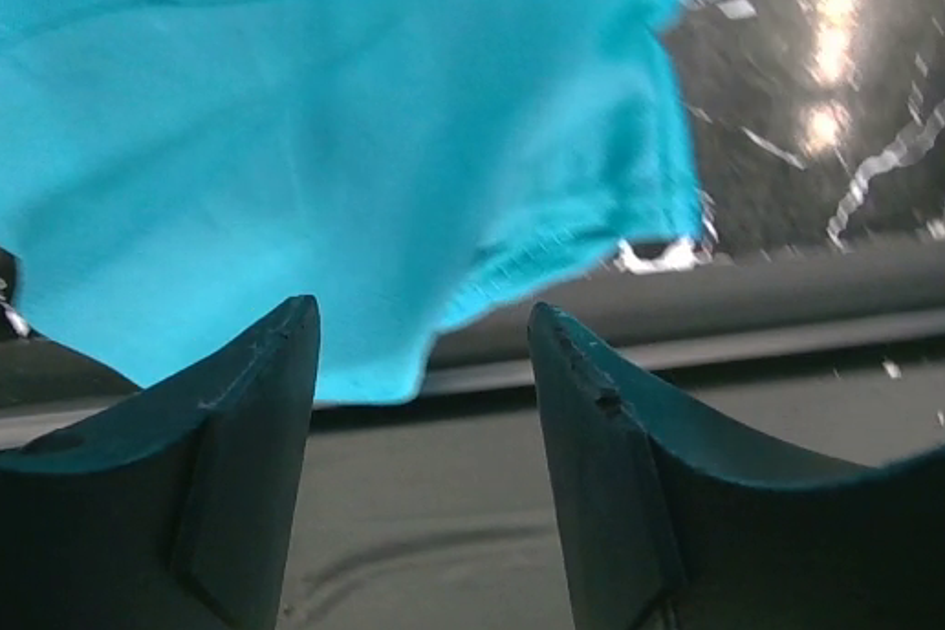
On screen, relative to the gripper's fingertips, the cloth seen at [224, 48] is higher.
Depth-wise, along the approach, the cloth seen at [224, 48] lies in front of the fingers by 4.3 centimeters.
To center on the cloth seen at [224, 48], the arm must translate left.
